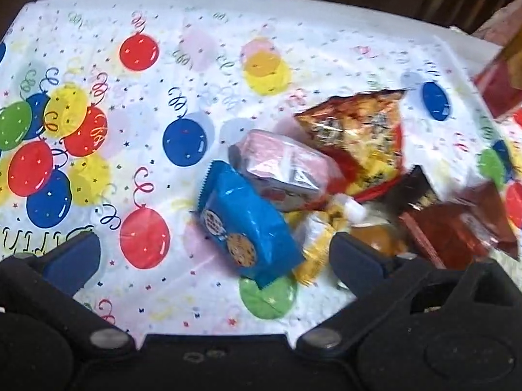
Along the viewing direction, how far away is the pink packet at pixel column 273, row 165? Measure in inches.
It's 9.2 inches away.
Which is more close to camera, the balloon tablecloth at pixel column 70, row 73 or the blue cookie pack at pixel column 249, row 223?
That's the blue cookie pack.
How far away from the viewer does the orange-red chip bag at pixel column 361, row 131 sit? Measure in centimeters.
It's 25.4 centimeters away.
